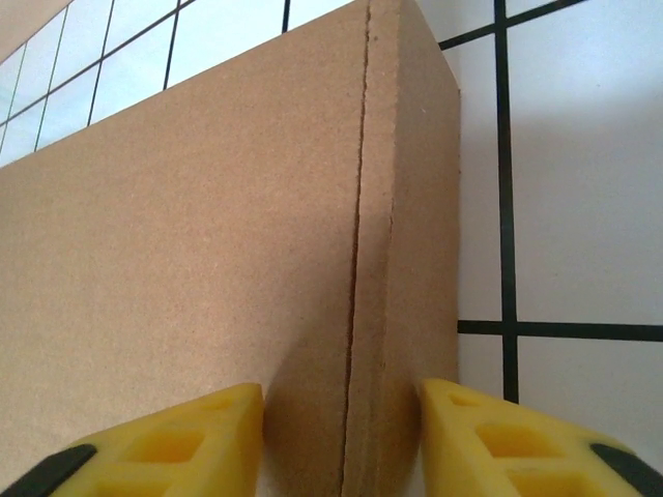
Question: I need to point straight at the brown cardboard at (x=252, y=227). How much left/right, how much up/down?
Answer: left 1.0 inches, up 1.0 inches

Question: Tell me how much farther the gripper must advance to line up with the brown cardboard at (x=252, y=227).
Answer: approximately 1.6 inches

